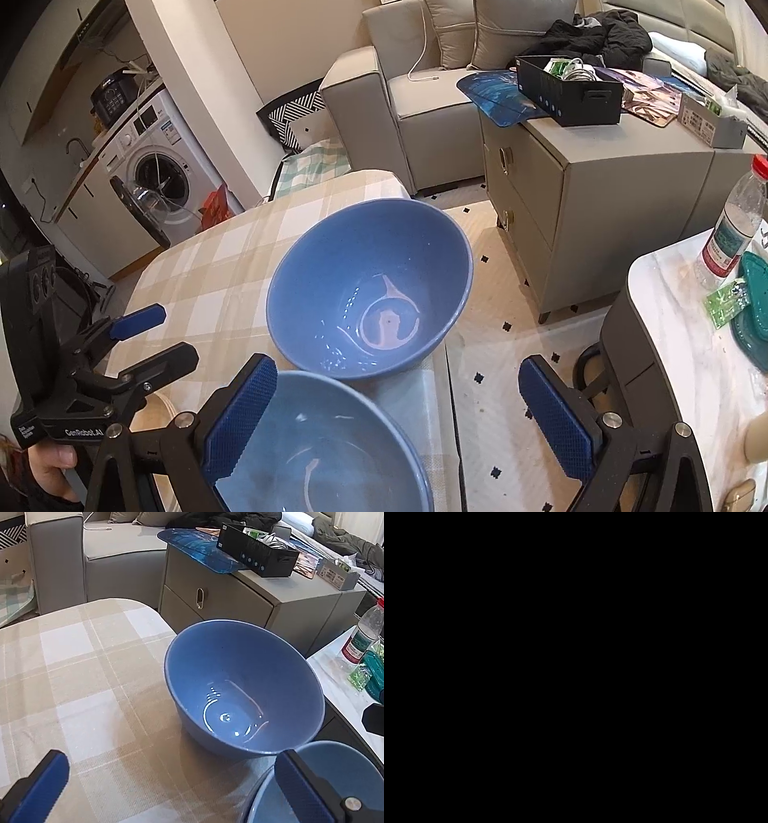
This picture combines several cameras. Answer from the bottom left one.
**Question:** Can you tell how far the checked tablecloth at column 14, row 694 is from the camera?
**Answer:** Around 0.250 metres.

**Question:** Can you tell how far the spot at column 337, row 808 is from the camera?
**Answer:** Around 0.062 metres.

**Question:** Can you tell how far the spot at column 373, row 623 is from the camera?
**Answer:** Around 0.482 metres.

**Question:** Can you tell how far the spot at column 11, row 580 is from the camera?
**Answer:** Around 1.122 metres.

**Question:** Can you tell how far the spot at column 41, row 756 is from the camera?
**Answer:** Around 0.211 metres.

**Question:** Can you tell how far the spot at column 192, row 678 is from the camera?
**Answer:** Around 0.268 metres.

